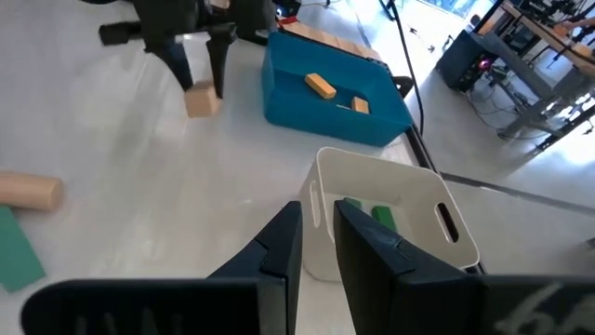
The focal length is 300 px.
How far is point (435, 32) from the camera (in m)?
3.700
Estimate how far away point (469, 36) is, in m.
2.972
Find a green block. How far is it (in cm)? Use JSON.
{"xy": [381, 210], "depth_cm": 41.5}
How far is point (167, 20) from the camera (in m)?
0.293
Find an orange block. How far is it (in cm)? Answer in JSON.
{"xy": [317, 83], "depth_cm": 56.3}
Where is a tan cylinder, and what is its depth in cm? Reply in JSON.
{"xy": [30, 191], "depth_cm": 25.7}
